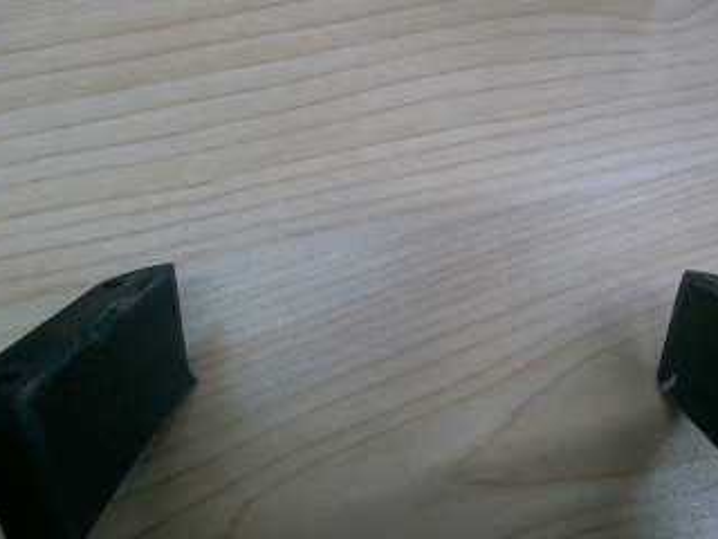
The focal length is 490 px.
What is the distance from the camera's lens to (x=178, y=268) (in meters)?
0.11

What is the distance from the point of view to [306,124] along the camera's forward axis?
0.12 metres

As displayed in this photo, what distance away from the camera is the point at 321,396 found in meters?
0.10

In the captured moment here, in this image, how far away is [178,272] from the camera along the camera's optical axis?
10.8 cm

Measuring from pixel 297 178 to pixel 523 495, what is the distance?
0.273 feet

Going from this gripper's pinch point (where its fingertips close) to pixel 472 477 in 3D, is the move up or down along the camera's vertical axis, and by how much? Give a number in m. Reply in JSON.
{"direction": "down", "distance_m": 0.031}

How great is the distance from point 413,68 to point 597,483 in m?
0.11

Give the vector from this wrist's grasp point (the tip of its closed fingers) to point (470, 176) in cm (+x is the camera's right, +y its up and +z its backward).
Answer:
(1.3, 3.0, -0.4)

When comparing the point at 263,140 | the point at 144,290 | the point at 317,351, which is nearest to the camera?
the point at 144,290

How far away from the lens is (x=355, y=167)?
11.9 cm

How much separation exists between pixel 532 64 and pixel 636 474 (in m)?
0.10

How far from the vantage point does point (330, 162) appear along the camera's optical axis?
0.393 feet

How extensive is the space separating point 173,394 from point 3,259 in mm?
61

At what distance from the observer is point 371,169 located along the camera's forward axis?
11.9 cm

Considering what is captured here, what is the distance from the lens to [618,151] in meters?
0.12

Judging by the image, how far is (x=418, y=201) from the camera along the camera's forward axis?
0.376 feet

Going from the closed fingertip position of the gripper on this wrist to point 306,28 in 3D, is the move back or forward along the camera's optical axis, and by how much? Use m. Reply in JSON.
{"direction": "forward", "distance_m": 0.027}

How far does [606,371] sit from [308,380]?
60 millimetres

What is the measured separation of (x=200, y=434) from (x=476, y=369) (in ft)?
0.18

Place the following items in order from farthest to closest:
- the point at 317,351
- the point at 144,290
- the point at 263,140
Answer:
the point at 263,140, the point at 317,351, the point at 144,290

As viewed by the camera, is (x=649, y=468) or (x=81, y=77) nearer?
(x=649, y=468)

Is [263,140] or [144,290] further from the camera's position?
[263,140]

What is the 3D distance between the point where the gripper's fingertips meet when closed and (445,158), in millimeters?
36

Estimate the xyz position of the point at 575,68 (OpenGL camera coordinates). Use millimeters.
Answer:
(59, 55, -131)

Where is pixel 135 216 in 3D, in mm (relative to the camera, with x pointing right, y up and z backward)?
(-52, 12, -115)

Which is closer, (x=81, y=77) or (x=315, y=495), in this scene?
(x=315, y=495)

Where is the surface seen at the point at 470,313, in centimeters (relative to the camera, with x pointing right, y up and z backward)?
(2.4, -0.9, -10.2)
